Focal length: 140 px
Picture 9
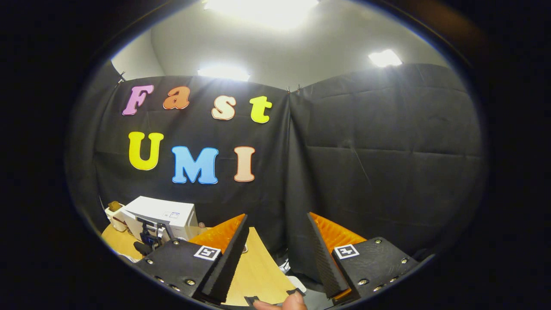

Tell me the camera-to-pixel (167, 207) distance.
The distance between the lens and pixel (167, 207) is 52.1 cm.
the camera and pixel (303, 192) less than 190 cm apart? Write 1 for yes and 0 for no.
1
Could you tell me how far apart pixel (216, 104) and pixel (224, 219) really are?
The estimated distance from pixel (224, 219) to pixel (216, 104) is 97.8 cm.
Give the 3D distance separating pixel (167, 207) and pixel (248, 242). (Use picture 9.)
Pixel (248, 242) lies at a distance from pixel (167, 207) of about 51.8 cm.
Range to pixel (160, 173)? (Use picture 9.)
In camera coordinates, pixel (160, 173) has a depth of 68.0 cm.
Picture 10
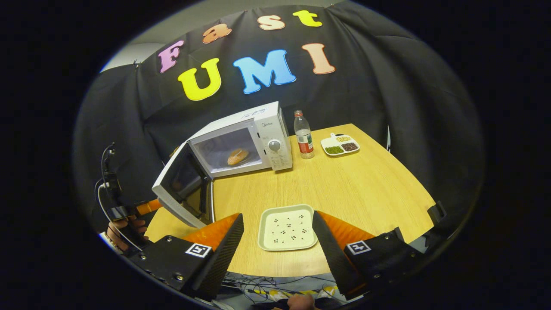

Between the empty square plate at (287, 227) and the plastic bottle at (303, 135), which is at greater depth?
Comparing the empty square plate at (287, 227) with the plastic bottle at (303, 135), the object at greater depth is the plastic bottle.
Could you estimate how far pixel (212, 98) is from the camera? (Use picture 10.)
The camera sees pixel (212, 98) at a depth of 73.3 cm.
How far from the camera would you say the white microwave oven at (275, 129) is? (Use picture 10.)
From the lens, the white microwave oven at (275, 129) is about 44.3 cm away.
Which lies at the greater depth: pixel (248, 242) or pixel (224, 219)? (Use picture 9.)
Of pixel (248, 242) and pixel (224, 219), the more remote from the camera is pixel (224, 219).
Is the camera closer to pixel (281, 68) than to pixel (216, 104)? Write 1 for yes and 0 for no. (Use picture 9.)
0
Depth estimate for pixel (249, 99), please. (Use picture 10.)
From where the picture was taken, pixel (249, 99) is about 76.0 cm away.
